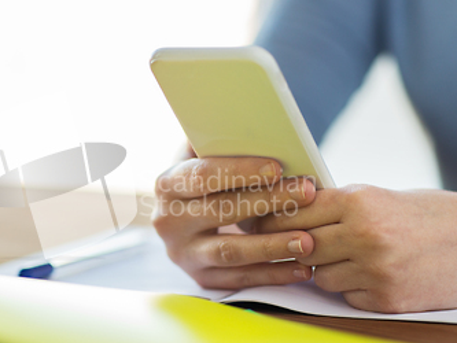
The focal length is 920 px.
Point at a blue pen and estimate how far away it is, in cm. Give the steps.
Location: (88, 254)
Edge pixels: (19, 276), (146, 236)
Size in the image = √((146 - 19)² + (276 - 236)²) = 133 px
Real size ≈ 8.5 cm
Depth = focal length · real size / size in the image = 920 · 8.5 / 133 = 58.8 cm
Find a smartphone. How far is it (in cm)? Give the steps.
Location: (239, 107)
Edge pixels: (157, 51), (334, 184)
Size in the image = √((334 - 157)² + (184 - 51)²) = 221 px
Real size ≈ 11.1 cm
Depth = focal length · real size / size in the image = 920 · 11.1 / 221 = 46.2 cm
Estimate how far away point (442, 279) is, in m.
0.464
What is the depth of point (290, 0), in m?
0.726
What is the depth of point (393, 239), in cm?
45.9
